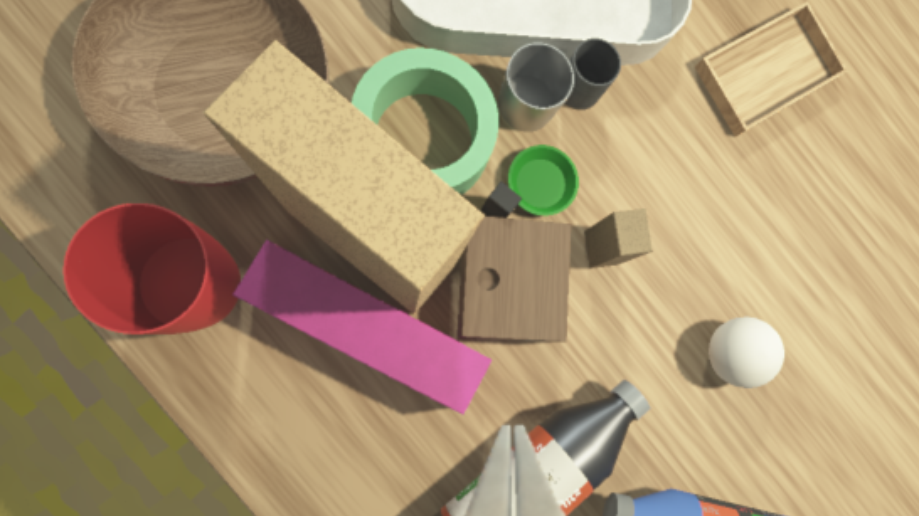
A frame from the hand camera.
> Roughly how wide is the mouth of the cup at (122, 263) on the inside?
~0.074 metres.
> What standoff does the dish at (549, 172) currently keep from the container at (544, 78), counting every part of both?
~0.015 metres.
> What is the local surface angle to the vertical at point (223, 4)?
~56 deg.
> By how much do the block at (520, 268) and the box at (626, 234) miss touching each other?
~0.023 metres.
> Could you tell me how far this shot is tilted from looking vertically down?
~9 deg.
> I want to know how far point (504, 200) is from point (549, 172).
~0.076 metres.
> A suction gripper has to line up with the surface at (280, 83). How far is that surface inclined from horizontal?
~0 deg.
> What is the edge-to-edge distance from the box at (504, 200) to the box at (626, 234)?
~0.062 metres.
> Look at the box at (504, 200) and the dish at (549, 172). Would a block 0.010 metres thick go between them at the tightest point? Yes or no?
No.
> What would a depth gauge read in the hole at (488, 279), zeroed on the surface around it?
~0.006 metres.
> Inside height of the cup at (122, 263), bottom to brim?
~0.092 metres.
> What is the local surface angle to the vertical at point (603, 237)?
~0 deg.
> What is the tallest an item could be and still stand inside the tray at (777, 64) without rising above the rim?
~0.015 metres.
